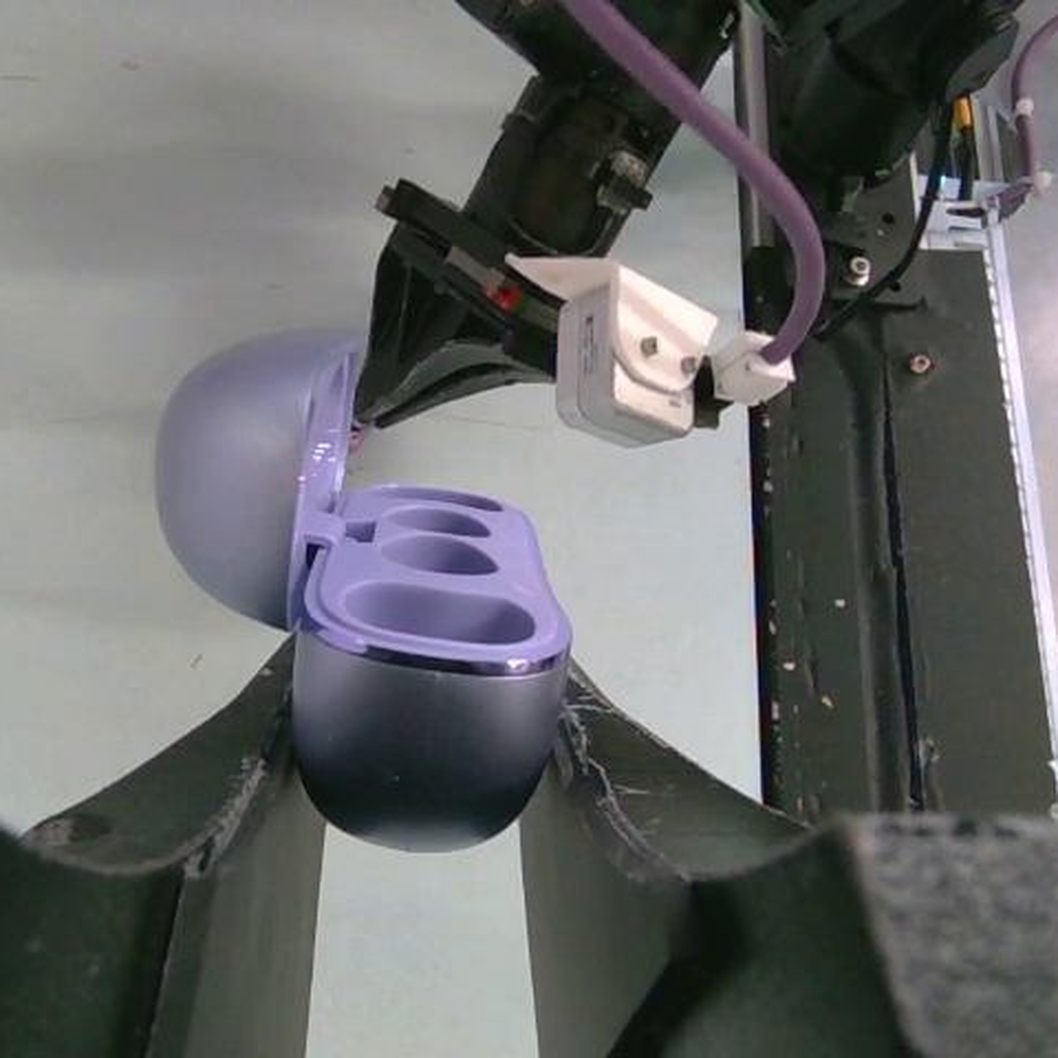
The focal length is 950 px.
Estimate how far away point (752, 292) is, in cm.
47.5
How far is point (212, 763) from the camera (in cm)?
9.2
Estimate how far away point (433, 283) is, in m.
0.357
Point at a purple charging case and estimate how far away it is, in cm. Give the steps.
Pixel: (391, 571)
Edge pixels: (243, 344), (511, 821)
Size in the image = √((511 − 243)² + (821 − 344)²) = 547 px
True size ≈ 5.4 cm
Depth = focal length × true size ÷ size in the image = 950 × 5.4 ÷ 547 = 9.4 cm
